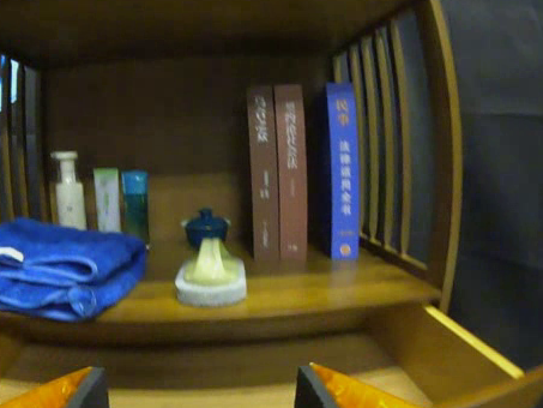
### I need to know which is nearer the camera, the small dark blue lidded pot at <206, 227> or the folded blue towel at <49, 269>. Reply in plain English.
Closer: the folded blue towel

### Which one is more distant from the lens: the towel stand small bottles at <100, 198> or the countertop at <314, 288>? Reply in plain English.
the towel stand small bottles

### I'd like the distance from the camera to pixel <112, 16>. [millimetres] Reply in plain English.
It's 398mm away.

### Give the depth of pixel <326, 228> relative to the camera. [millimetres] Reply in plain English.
About 554mm from the camera.

